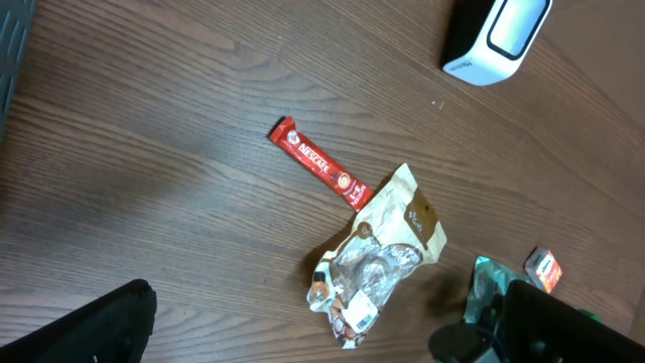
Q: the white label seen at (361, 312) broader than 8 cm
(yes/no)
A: no
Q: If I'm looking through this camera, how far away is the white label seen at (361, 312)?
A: Looking through the camera, the white label seen at (361, 312) is about 41.9 cm away.
